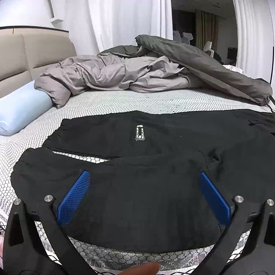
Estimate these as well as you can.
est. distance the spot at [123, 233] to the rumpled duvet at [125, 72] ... 70.4cm
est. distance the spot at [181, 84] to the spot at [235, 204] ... 68.0cm
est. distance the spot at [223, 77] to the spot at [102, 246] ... 71.5cm
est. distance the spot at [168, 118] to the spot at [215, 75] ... 39.3cm
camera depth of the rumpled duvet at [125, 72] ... 65.1cm
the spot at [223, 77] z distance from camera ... 48.0cm
